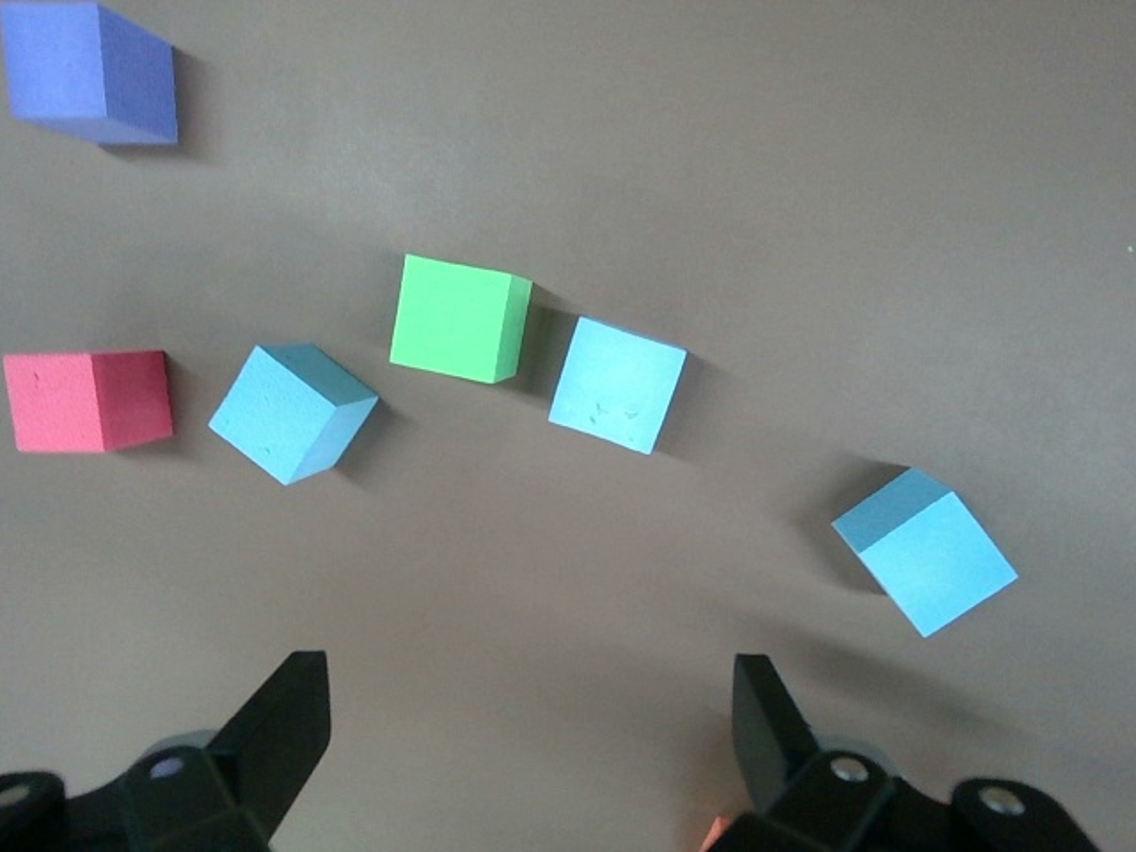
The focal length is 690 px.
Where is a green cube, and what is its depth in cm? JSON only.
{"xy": [458, 323], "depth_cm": 37.5}
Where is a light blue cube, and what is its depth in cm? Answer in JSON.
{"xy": [293, 409], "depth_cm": 39.7}
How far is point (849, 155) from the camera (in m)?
0.395
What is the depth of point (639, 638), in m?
0.458
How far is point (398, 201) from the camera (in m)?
0.431
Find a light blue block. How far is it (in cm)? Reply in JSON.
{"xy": [616, 386], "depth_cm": 37.3}
